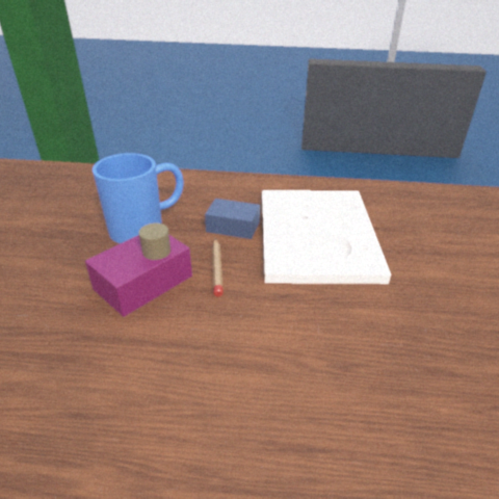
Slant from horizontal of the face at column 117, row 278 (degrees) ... 0
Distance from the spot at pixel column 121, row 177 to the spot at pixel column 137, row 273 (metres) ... 0.180
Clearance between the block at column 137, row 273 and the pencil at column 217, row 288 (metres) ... 0.024
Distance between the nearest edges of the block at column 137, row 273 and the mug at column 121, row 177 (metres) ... 0.032
